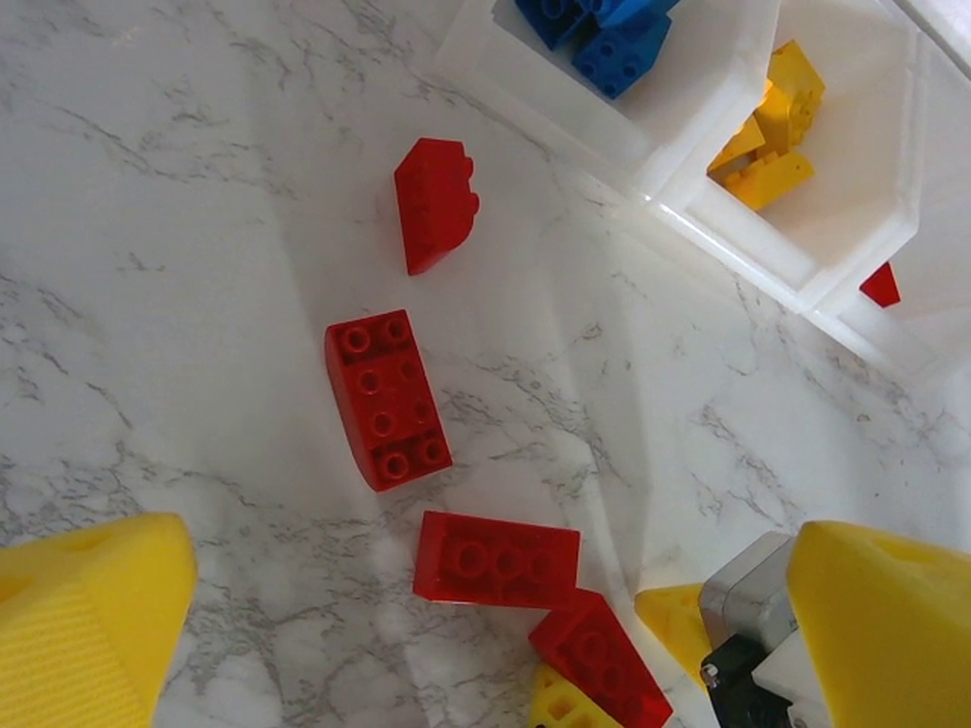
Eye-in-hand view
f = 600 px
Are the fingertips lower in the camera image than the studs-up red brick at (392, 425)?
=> yes
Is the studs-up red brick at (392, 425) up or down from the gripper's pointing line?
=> down
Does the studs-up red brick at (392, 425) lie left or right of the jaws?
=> left
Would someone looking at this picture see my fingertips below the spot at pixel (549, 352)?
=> yes
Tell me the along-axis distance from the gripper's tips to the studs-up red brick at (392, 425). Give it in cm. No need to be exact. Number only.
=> 11
